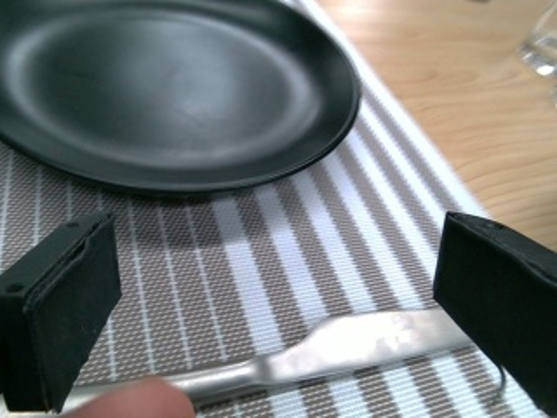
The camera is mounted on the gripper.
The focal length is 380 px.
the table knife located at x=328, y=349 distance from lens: 14 centimetres
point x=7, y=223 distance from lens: 15 centimetres
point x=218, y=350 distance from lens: 14 centimetres
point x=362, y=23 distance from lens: 35 centimetres
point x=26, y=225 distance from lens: 15 centimetres
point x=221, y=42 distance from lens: 26 centimetres
